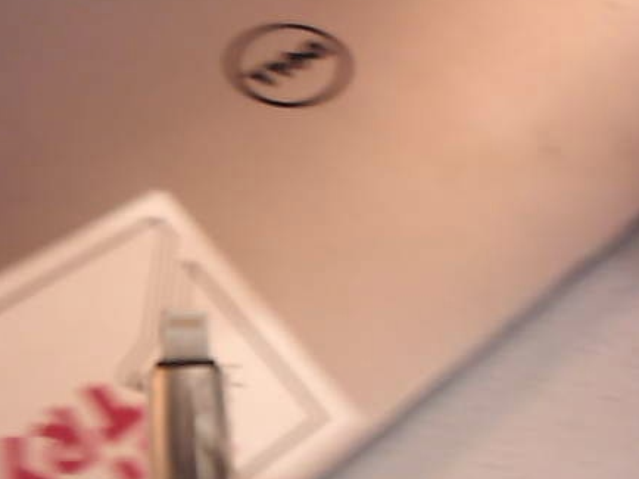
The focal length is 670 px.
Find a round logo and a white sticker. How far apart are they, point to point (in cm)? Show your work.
Round logo: pixel (279, 62), depth ≈ 22.5 cm
White sticker: pixel (5, 397), depth ≈ 16.4 cm
Difference in the image plane ≈ 12.5 cm
Depth difference = 22.5 − 16.4 = 6.1 cm
Total distance = √(difference in the image plane² + depth difference²) = √(12.5² + 6.1²) = 13.9 cm
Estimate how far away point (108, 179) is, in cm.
19.8
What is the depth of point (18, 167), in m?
0.199
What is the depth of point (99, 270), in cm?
18.2
